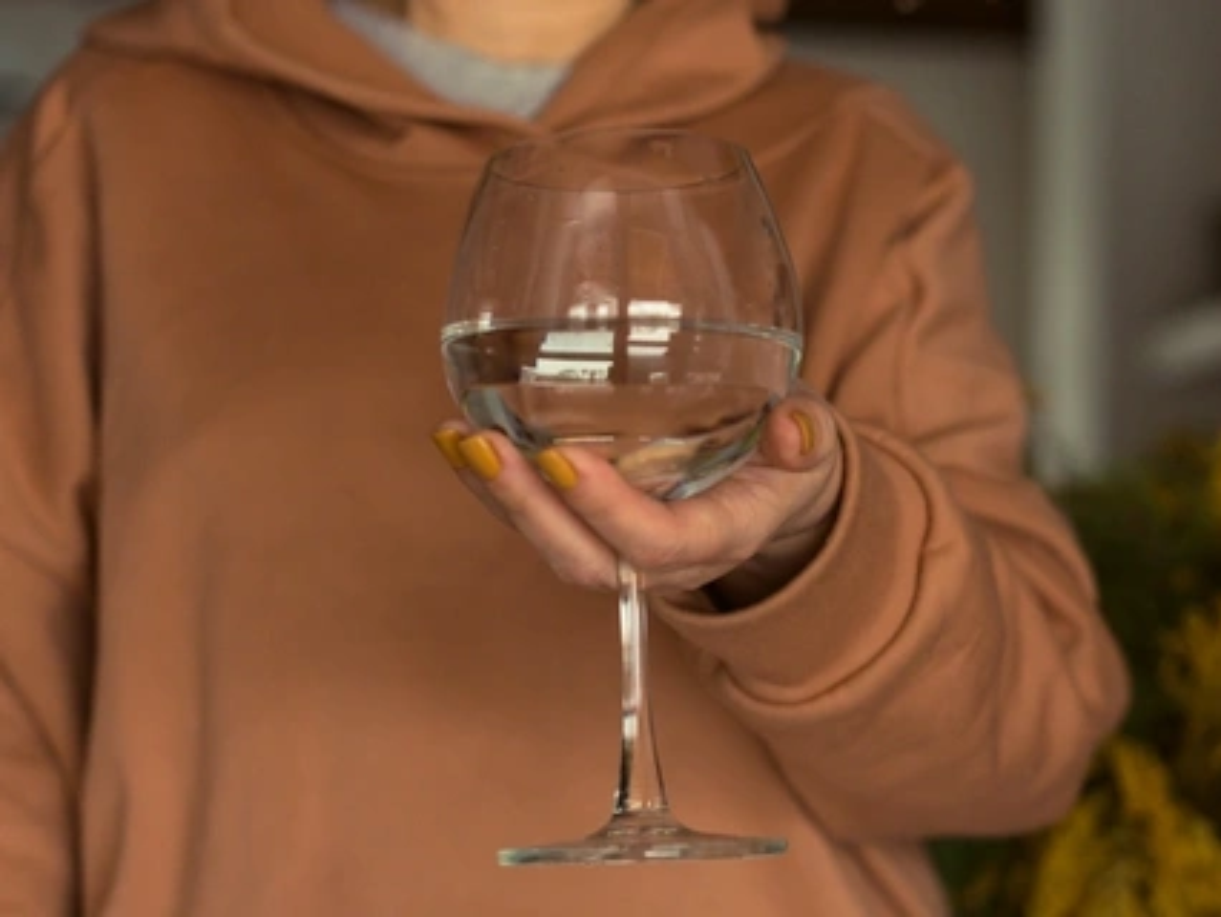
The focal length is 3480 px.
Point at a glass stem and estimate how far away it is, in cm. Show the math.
Position in the image: (637, 709)
Opposite edges: (629, 565), (643, 818)
Size in pixels = √((643 − 629)² + (818 − 565)²) = 253 px
Real size ≈ 7.3 cm
Depth = focal length × real size / size in pixels = 3480 × 7.3 / 253 = 100.4 cm
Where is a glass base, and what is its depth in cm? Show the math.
Position in the image: (643, 846)
Opposite edges: (497, 855), (783, 841)
Size in pixels = √((783 − 497)² + (855 − 841)²) = 286 px
Real size ≈ 8.1 cm
Depth = focal length × real size / size in pixels = 3480 × 8.1 / 286 = 98.6 cm
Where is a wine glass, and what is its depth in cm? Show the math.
Position in the image: (626, 365)
Opposite edges: (614, 130), (649, 858)
Size in pixels = √((649 − 614)² + (858 − 130)²) = 729 px
Real size ≈ 20.1 cm
Depth = focal length × real size / size in pixels = 3480 × 20.1 / 729 = 96.0 cm
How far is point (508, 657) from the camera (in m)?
1.230
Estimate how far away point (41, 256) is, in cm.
127.6
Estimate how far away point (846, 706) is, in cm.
113.2
